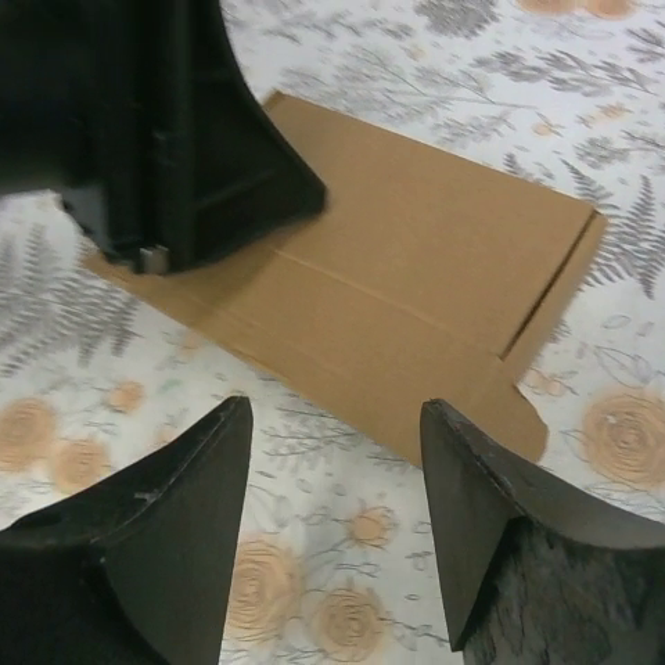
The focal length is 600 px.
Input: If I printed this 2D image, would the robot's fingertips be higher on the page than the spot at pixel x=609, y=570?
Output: yes
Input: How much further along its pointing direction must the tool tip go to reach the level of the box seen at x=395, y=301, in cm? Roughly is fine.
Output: 8 centimetres
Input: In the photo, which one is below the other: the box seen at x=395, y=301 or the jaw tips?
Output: the jaw tips
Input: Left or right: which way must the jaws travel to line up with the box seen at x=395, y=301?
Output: right
